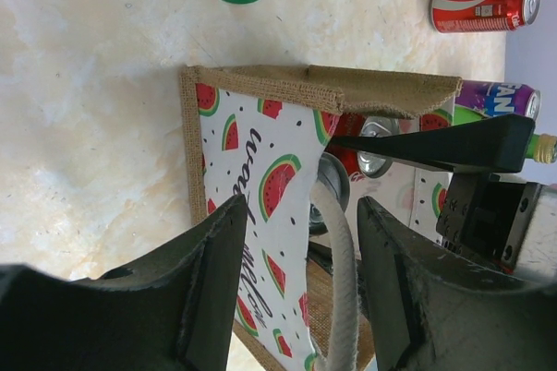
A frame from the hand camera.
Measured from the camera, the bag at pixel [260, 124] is twenty-two centimetres away.
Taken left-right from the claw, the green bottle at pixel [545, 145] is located twenty-three centimetres right.
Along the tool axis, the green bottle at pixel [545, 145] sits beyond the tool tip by fifteen centimetres.
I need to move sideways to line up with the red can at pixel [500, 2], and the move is twenty-three centimetres right.
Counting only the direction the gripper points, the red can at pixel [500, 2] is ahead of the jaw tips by thirty-two centimetres.
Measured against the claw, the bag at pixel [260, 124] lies left.
